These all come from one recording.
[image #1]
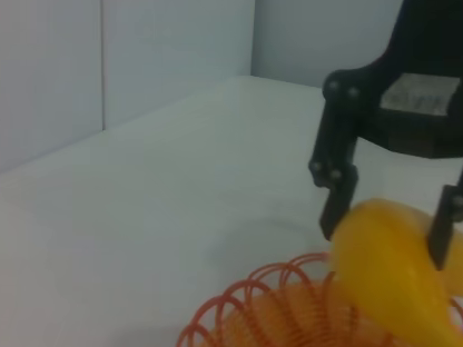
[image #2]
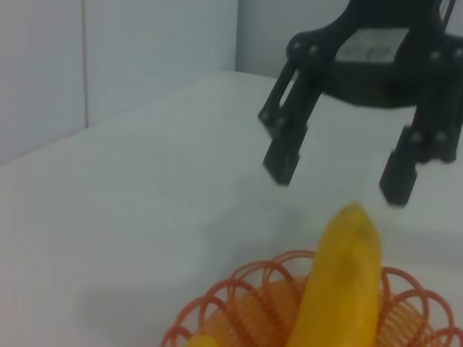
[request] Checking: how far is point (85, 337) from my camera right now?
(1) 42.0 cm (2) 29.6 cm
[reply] 1
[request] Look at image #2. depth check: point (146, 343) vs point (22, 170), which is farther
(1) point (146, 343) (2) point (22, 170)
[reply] 2
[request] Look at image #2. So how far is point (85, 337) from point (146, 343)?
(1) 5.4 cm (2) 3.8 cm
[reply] 2
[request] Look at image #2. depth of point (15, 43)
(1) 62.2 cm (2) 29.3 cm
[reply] 1
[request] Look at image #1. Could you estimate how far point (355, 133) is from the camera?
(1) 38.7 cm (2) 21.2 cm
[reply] 1
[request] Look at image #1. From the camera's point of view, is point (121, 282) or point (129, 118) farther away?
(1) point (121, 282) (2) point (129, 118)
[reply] 2
